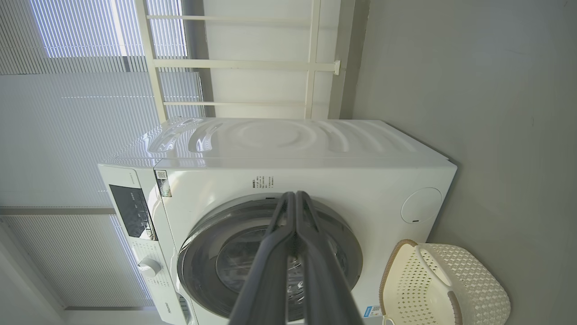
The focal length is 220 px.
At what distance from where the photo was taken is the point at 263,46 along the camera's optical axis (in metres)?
1.019

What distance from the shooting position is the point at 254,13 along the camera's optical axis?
96.9 cm

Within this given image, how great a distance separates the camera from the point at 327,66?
3.467 ft

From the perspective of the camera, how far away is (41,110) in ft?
3.667

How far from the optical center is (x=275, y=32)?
39.49 inches

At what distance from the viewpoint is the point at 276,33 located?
100.4 centimetres

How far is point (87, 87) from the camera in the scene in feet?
3.608

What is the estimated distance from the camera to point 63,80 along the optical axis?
42.42 inches

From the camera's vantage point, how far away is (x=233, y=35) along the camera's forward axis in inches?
39.01

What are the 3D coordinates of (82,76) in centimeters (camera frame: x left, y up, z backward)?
(103.2, 42.2, -107.7)
